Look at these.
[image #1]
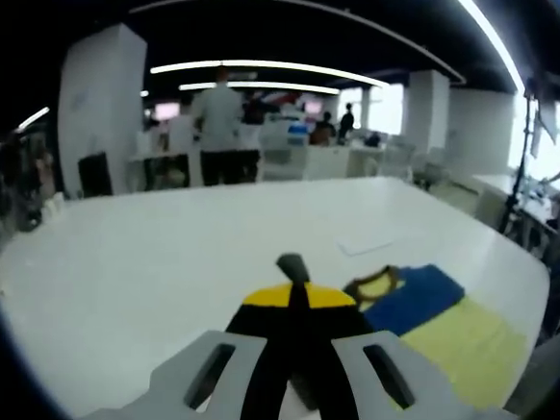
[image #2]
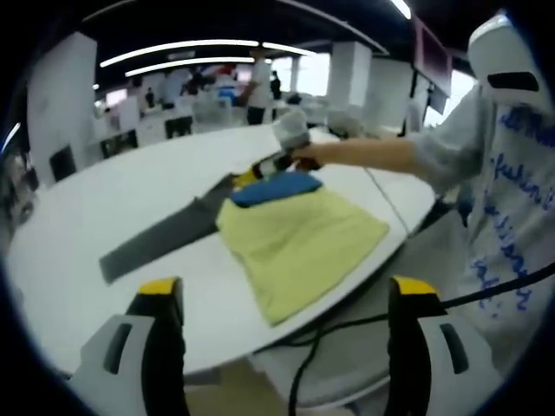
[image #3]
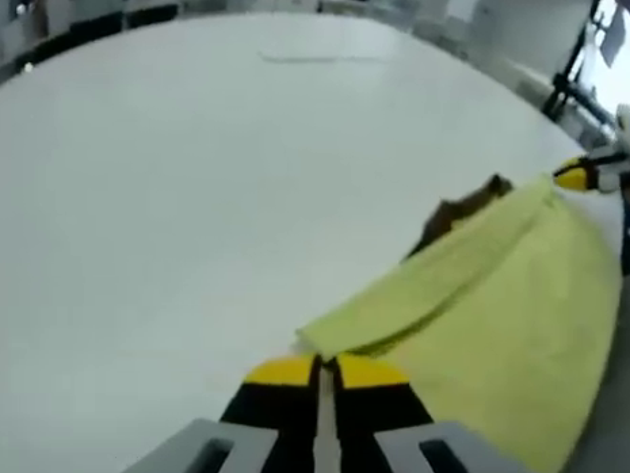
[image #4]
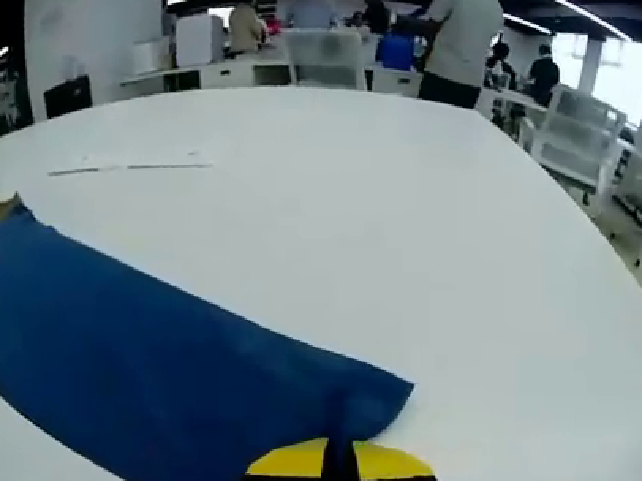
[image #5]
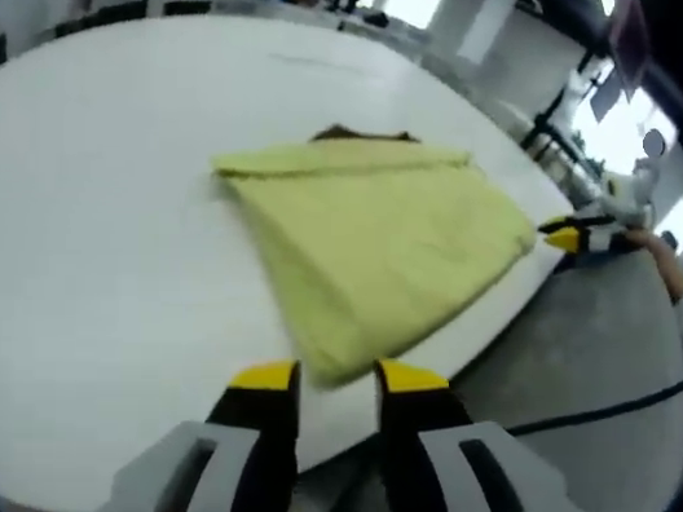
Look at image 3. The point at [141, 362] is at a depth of 0.12 m.
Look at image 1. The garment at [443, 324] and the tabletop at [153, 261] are 0.67 m apart.
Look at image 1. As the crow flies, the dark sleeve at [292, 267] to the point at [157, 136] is 2.54 m.
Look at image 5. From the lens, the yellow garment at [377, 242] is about 0.20 m away.
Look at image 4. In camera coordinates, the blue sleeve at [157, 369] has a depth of 0.13 m.
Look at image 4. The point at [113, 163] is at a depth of 0.37 m.
